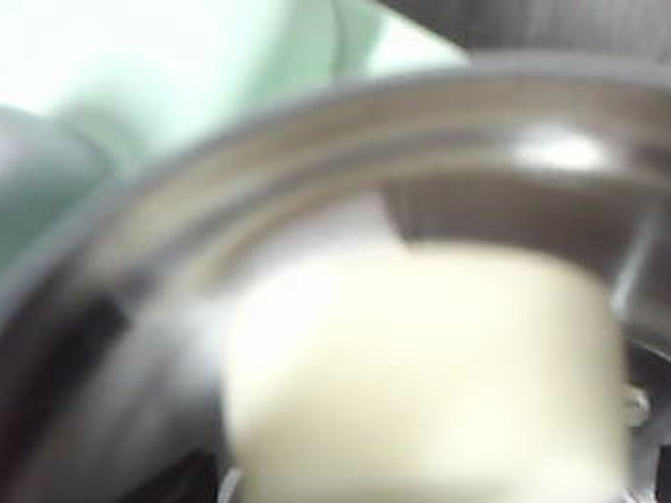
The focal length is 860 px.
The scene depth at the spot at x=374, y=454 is 112 mm.
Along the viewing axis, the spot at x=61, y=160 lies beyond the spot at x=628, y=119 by 56 mm.
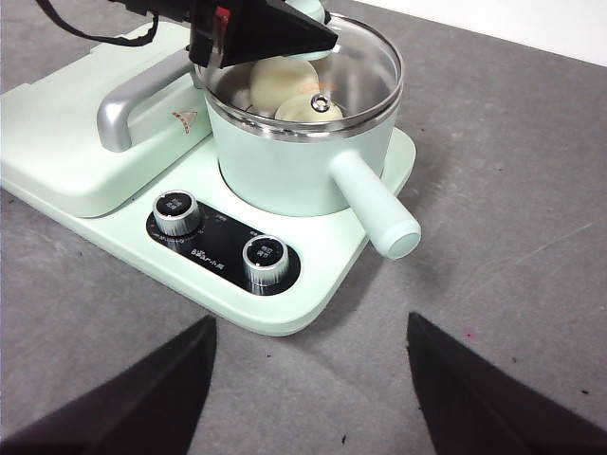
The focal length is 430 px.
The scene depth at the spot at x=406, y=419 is 308 mm.
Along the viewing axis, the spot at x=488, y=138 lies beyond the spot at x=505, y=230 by 94 mm.
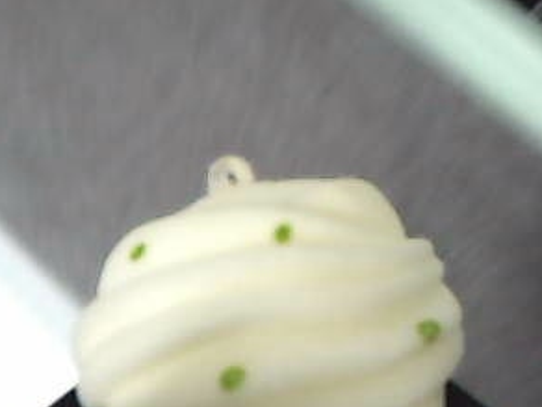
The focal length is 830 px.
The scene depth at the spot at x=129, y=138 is 317 mm.
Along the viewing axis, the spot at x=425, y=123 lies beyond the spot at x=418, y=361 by 198 mm.
